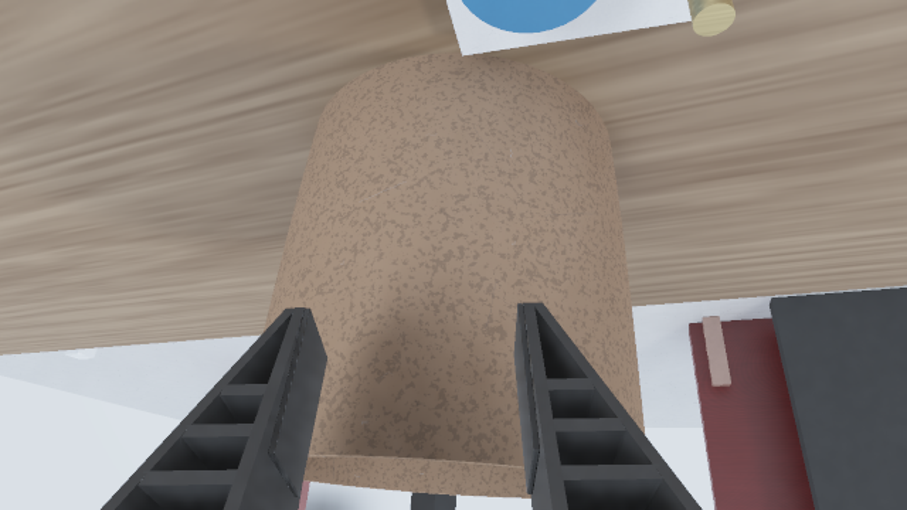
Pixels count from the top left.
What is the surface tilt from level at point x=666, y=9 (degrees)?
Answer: 0
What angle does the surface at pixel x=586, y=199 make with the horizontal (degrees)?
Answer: 89
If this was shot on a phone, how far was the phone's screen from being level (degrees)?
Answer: 63
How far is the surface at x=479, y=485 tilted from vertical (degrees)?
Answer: 0
